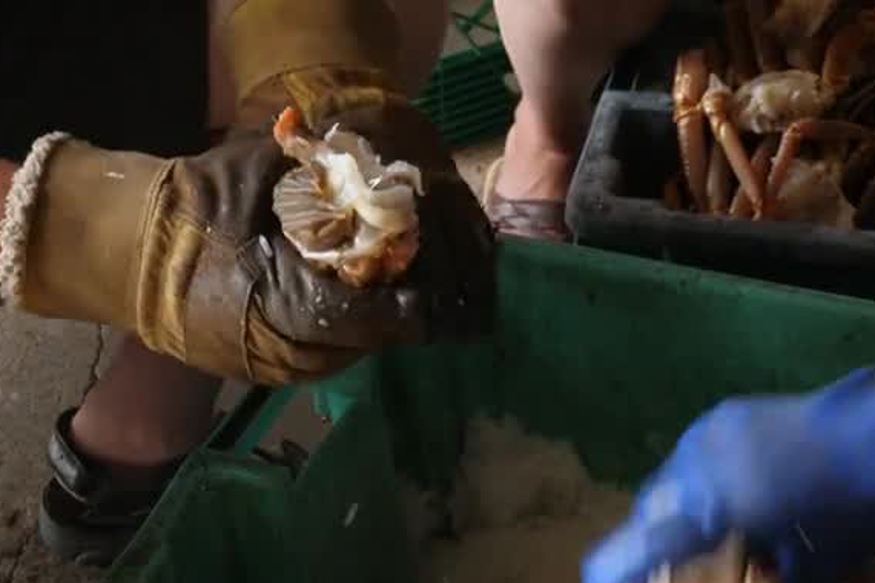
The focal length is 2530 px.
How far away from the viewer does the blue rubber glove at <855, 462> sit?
1.07 m
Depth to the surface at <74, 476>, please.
1.76 m
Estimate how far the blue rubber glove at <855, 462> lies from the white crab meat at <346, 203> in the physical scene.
0.35 m
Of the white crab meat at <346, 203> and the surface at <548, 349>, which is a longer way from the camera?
the surface at <548, 349>
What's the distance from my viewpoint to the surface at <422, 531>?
1.72 m
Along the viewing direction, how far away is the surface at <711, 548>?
1.10 m
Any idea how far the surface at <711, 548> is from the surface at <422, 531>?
0.63 m
